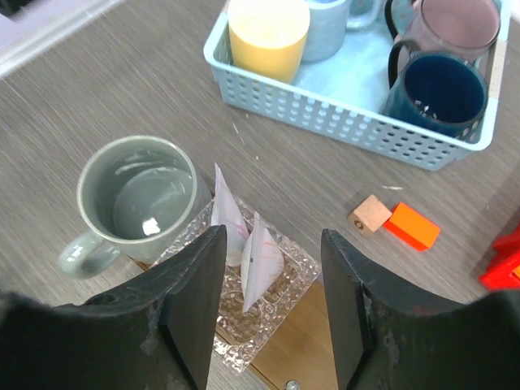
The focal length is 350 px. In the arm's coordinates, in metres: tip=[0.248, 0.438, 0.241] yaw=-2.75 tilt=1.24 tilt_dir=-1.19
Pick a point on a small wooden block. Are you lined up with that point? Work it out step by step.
Small wooden block: at (371, 214)
Going straight down, the gripper lands at: (268, 260)
Gap right in the image ≈ 0.108 m
Gap up in the image ≈ 0.075 m
Image right, in the arm's axes = (cos(yaw), sin(yaw)) = (cos(-2.75), sin(-2.75)) = (-0.924, -0.382)
Image up, in the arm's axes = (-sin(yaw), cos(yaw)) = (0.382, -0.924)
Move = gap right × image right + gap up × image up = 0.108 × (-0.924, -0.382) + 0.075 × (0.382, -0.924) = (-0.071, -0.111) m
New position = tip + move = (0.248, 0.438) + (-0.071, -0.111) = (0.177, 0.327) m
Length of the move = √((-0.071)² + (-0.111)²) = 0.132 m
Lined up (within 0.02 m)? 0.132 ≥ 0.02, so no
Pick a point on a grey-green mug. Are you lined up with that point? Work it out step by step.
Grey-green mug: at (139, 195)
Going straight down, the gripper lands at: (268, 260)
Gap right in the image ≈ -0.129 m
Gap up in the image ≈ 0.087 m
Image right, in the arm's axes = (cos(yaw), sin(yaw)) = (cos(-2.75), sin(-2.75)) = (-0.924, -0.382)
Image up, in the arm's axes = (-sin(yaw), cos(yaw)) = (0.382, -0.924)
Move = gap right × image right + gap up × image up = -0.129 × (-0.924, -0.382) + 0.087 × (0.382, -0.924) = (0.152, -0.031) m
New position = tip + move = (0.248, 0.438) + (0.152, -0.031) = (0.400, 0.407) m
Length of the move = √(0.152² + (-0.031)²) = 0.155 m
Lined up (within 0.02 m)? 0.155 ≥ 0.02, so no
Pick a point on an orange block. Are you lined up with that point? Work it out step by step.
Orange block: at (412, 226)
Going straight down, the gripper lands at: (268, 260)
Gap right in the image ≈ 0.151 m
Gap up in the image ≈ 0.063 m
Image right, in the arm's axes = (cos(yaw), sin(yaw)) = (cos(-2.75), sin(-2.75)) = (-0.924, -0.382)
Image up, in the arm's axes = (-sin(yaw), cos(yaw)) = (0.382, -0.924)
Move = gap right × image right + gap up × image up = 0.151 × (-0.924, -0.382) + 0.063 × (0.382, -0.924) = (-0.115, -0.116) m
New position = tip + move = (0.248, 0.438) + (-0.115, -0.116) = (0.133, 0.322) m
Length of the move = √((-0.115)² + (-0.116)²) = 0.163 m
Lined up (within 0.02 m)? 0.163 ≥ 0.02, so no
